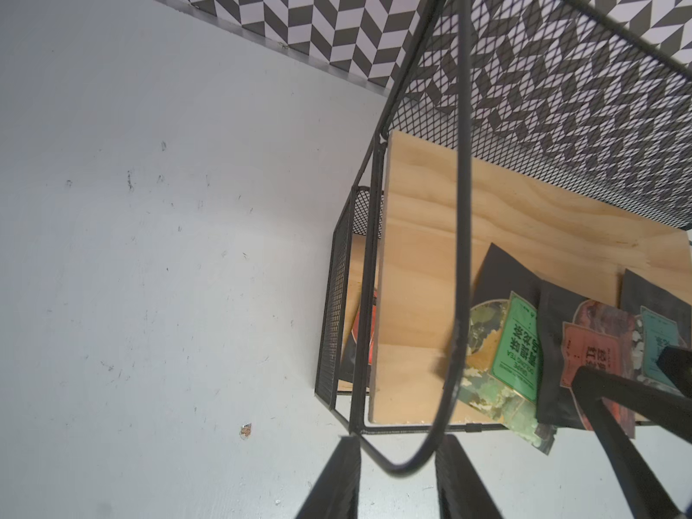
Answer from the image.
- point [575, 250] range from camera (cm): 19.8
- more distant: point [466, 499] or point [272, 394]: point [272, 394]
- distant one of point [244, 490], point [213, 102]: point [213, 102]
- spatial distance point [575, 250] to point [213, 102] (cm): 36.3
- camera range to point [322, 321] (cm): 30.2
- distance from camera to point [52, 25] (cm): 30.3
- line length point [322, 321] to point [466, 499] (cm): 24.4
